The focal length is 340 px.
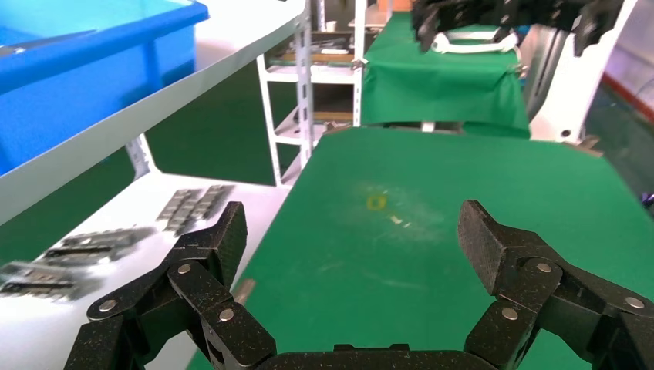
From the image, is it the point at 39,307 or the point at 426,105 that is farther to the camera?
the point at 426,105

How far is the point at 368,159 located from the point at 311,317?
16.28 inches

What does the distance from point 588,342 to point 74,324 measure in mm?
732

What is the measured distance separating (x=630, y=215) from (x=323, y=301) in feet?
1.932

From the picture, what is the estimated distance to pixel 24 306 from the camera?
608 mm

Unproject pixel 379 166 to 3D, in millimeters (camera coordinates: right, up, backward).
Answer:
(115, 49, -747)

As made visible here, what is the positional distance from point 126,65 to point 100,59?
2.3cm

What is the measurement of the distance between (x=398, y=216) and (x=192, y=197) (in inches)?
22.04

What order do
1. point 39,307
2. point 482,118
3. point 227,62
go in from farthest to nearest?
point 482,118 → point 39,307 → point 227,62

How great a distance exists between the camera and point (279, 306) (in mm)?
478

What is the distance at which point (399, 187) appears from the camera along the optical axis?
0.689 m

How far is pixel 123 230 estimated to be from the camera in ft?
2.540

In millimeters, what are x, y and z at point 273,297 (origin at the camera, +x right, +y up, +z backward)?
(-80, -158, -490)

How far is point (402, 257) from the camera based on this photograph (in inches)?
21.40

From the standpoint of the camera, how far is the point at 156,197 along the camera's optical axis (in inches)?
35.30

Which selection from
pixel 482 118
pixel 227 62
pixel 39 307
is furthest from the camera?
pixel 482 118

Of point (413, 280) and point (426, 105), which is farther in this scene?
point (426, 105)

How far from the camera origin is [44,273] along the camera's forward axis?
65.6cm

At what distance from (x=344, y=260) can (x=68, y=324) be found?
1.625 ft

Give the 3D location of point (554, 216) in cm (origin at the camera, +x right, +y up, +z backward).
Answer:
(41.8, -5.0, -61.4)

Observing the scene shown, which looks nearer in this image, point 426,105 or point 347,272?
point 347,272

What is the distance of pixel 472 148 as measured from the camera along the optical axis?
0.801m

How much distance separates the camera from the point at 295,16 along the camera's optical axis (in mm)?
598
